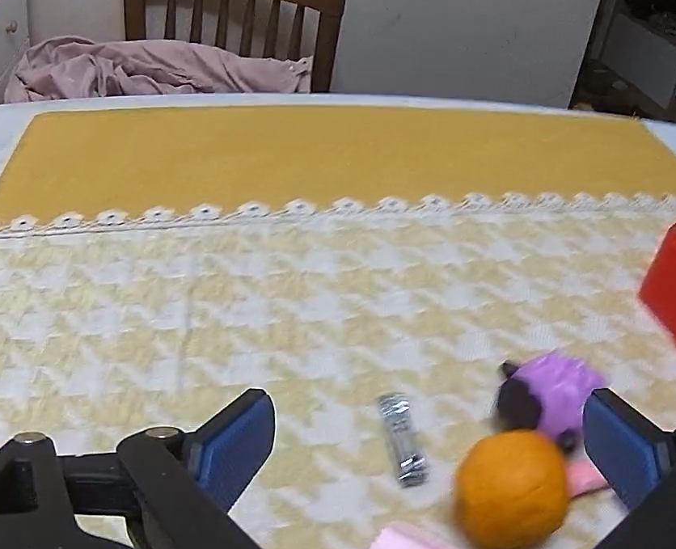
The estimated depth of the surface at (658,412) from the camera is 0.3 metres.
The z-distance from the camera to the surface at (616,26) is 2.8 metres.
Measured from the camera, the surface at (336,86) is 1.3 metres away.
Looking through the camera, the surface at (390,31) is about 1.2 metres away.
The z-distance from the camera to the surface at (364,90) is 1.3 metres.
